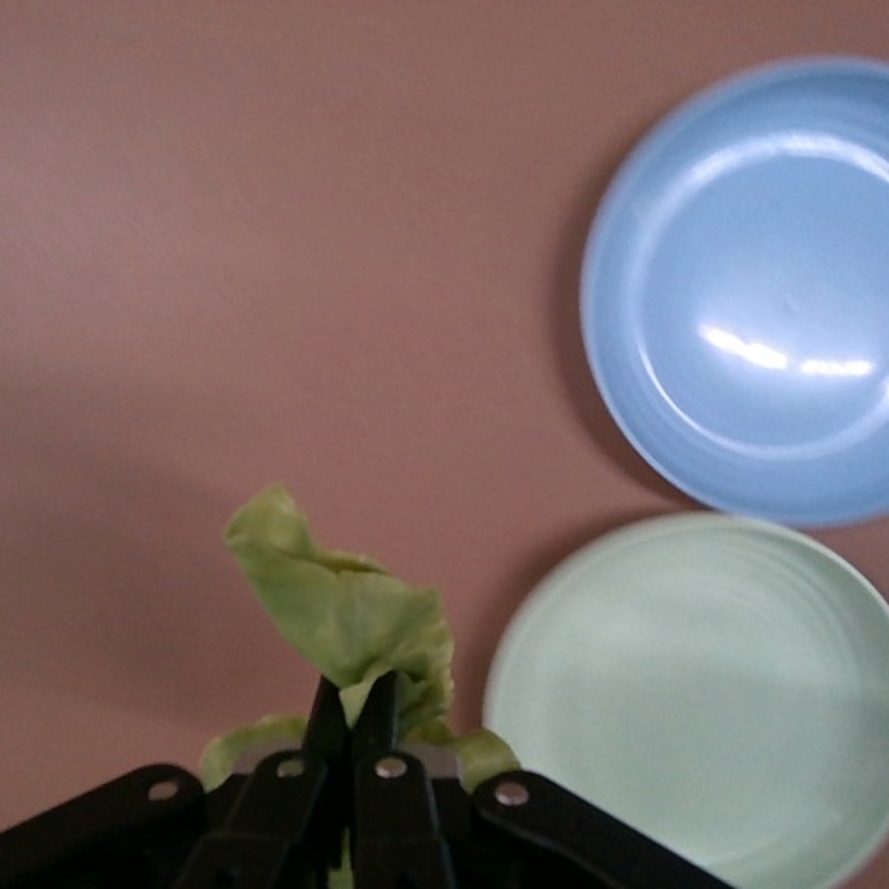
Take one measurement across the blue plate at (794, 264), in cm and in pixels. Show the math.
Actual span ≈ 20.1 cm
Edges: (791, 62), (791, 523)
Apparent span = 523 − 62 = 461 px
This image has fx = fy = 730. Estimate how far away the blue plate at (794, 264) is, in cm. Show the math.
Distance from the camera = focal length × actual span ÷ apparent span = 730 × 20.1 ÷ 461 = 31.8 cm
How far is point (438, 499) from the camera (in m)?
0.349
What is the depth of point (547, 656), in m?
0.344
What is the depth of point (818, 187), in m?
0.322
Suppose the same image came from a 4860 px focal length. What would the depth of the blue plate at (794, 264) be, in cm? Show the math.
Distance from the camera = focal length × actual span ÷ apparent span = 4860 × 20.1 ÷ 461 = 211.9 cm
